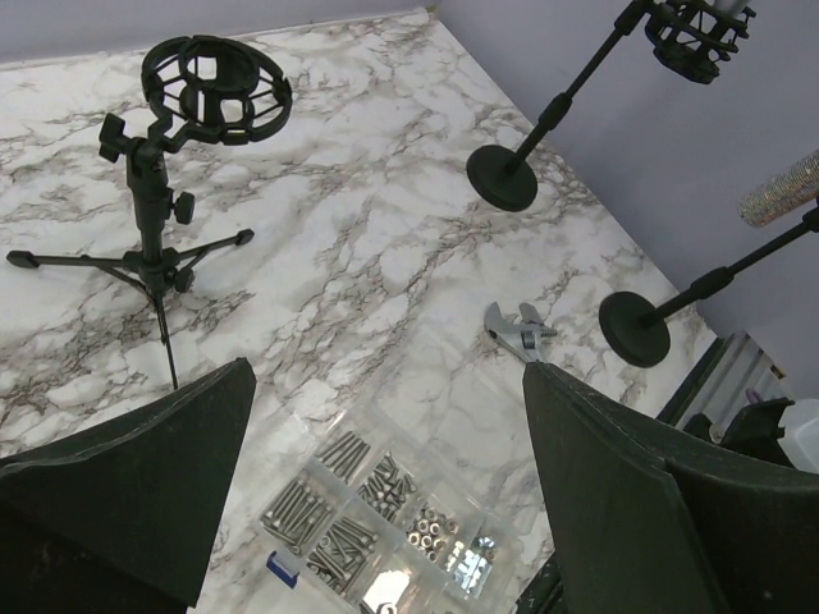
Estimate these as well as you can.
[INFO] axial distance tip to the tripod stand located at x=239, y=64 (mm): 277
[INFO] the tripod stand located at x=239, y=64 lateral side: left
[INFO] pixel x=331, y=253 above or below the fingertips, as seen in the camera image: above
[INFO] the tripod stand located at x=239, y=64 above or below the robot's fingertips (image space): above
